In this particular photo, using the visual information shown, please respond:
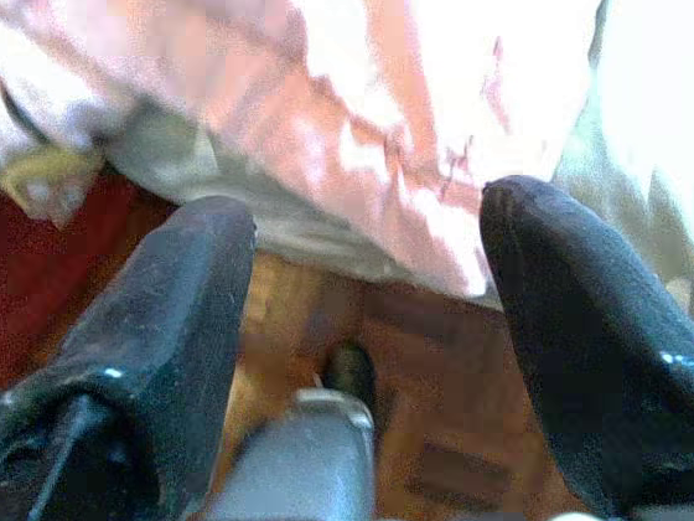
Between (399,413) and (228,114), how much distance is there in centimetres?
53.4

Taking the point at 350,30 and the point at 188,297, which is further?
the point at 350,30

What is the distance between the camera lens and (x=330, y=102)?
22.8cm

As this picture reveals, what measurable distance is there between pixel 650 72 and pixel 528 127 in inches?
2.67

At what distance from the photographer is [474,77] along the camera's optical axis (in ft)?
0.694

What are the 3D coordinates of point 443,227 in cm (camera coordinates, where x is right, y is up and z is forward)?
(4.6, 1.6, 23.7)

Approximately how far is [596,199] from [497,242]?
181 mm

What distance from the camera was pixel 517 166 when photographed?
223 millimetres

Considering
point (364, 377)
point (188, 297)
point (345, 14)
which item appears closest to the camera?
point (188, 297)

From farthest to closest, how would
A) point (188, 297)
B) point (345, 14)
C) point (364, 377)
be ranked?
point (364, 377)
point (345, 14)
point (188, 297)

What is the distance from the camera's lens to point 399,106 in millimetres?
219

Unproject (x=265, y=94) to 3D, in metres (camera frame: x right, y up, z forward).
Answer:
(-0.038, 0.078, 0.234)

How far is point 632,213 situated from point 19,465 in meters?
0.266

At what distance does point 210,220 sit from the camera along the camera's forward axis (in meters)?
0.079

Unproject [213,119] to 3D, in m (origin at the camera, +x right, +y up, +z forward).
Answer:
(-0.067, 0.070, 0.249)

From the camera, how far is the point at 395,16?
8.10 inches

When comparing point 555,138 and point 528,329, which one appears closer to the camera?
point 528,329

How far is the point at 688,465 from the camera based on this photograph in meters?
0.054

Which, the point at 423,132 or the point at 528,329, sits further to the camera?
the point at 423,132

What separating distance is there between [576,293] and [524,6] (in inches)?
7.47

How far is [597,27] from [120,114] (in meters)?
0.235

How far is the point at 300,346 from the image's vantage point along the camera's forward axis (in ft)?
2.255

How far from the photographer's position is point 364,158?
0.236m
